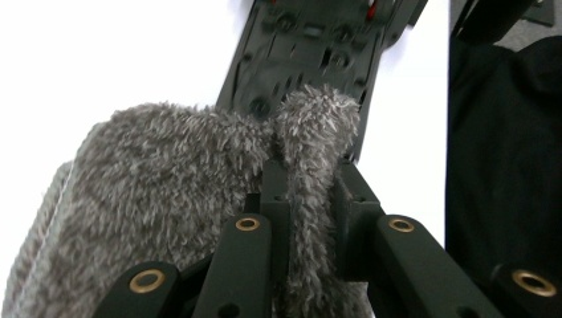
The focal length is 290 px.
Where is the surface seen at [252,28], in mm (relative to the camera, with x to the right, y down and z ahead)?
(-16, -71, 156)

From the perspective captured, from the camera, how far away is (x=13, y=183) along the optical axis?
140mm

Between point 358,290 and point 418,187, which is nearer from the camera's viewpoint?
point 358,290

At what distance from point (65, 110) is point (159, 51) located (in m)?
0.059

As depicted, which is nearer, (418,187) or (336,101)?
(336,101)

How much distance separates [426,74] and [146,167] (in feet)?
0.557

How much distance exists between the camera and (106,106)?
15.5 centimetres

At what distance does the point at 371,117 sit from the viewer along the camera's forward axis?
16.9 cm

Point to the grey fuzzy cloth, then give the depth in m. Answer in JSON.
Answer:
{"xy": [172, 179], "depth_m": 0.092}

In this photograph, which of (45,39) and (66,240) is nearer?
(66,240)

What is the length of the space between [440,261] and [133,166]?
8.9 centimetres

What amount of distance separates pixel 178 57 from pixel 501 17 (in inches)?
18.13

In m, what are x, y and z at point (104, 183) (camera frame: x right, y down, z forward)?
(-0.056, 0.008, 0.091)

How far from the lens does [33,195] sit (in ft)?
0.458

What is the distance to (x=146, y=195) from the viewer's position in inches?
3.56

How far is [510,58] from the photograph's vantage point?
0.880 feet

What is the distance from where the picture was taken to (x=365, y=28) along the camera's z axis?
14.8 centimetres

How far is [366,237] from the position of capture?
7.3 cm
